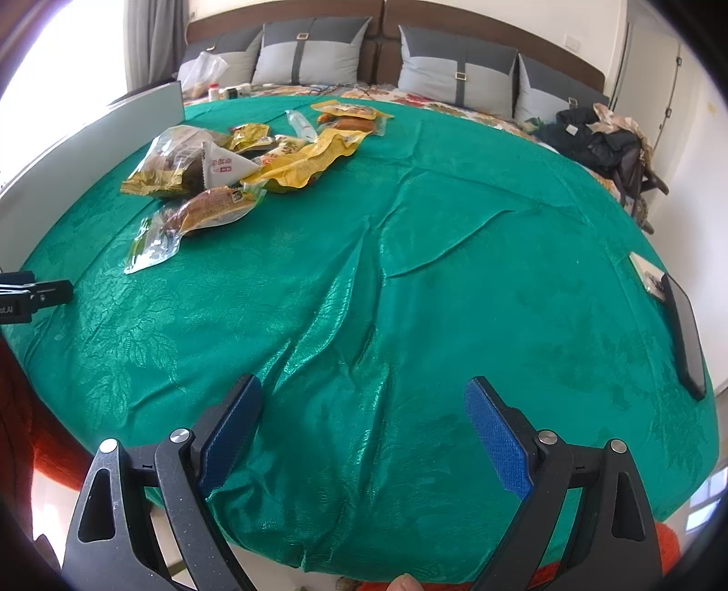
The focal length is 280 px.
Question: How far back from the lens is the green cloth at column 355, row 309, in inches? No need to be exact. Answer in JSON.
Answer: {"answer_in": 6}

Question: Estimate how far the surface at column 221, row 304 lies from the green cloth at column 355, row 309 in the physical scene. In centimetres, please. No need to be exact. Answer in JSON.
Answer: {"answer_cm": 8}

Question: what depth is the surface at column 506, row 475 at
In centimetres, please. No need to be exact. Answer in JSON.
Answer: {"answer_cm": 7}

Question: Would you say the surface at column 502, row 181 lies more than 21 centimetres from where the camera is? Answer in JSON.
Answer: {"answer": true}

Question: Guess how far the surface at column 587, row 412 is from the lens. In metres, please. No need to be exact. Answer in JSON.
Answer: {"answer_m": 0.12}

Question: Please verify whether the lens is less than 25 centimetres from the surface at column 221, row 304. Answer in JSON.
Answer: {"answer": true}

